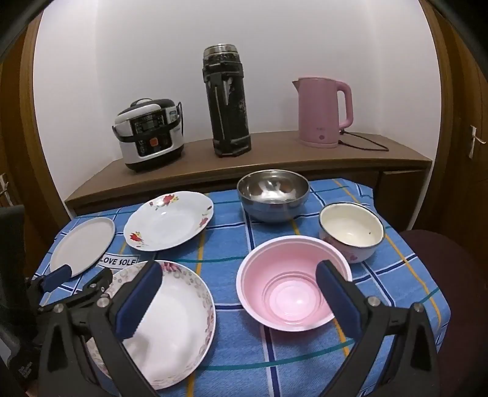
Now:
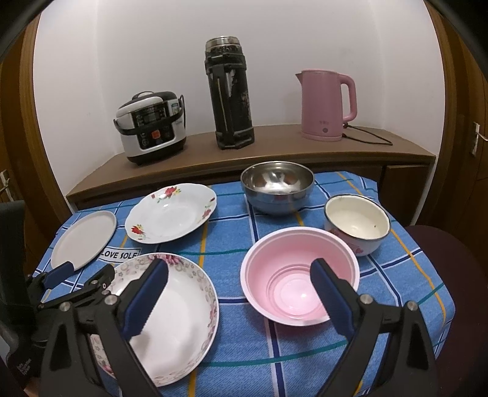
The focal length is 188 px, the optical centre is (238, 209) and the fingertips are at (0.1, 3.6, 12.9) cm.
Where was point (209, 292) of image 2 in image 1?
[206, 299]
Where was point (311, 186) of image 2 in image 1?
[306, 194]
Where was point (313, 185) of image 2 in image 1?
[308, 193]
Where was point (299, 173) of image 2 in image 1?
[295, 181]
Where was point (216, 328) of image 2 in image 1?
[213, 333]
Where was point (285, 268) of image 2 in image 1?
[280, 275]
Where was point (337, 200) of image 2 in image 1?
[332, 208]
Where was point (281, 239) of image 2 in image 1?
[276, 248]
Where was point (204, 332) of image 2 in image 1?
[202, 337]
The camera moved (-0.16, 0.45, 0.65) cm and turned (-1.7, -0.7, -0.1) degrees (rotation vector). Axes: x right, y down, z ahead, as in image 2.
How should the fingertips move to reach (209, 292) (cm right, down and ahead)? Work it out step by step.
Match in image 1: (206, 299)
Lens distortion: small
Corrected for the turn = (206, 299) rotated by (1.7, 0.7, 0.1) degrees = (209, 292)
Parallax in x = 209 − 209 = 0 px, too small to triangulate
Depth by eye ≈ 18.3 cm
Right of the camera ≈ -3.0 cm
Down from the camera ≈ 8.8 cm
From the fingertips = (right, down, depth) − fingertips = (-3.0, 8.8, 18.3) − (0.1, 3.6, 12.9) = (-3.1, 5.2, 5.4) cm
Between the fingers? no
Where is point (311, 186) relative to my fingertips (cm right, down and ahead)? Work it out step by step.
Match in image 1: (306, 194)
Lens distortion: small
Corrected for the turn = (306, 194) rotated by (1.7, 0.7, 0.1) degrees = (309, 188)
Parallax in x = 309 − 311 = -2 px, too small to triangulate
Depth by eye ≈ 27.3 cm
Right of the camera ≈ 11.3 cm
Down from the camera ≈ -3.5 cm
From the fingertips = (right, down, depth) − fingertips = (11.3, -3.5, 27.3) − (0.1, 3.6, 12.9) = (11.2, -7.1, 14.4) cm
Between the fingers? no
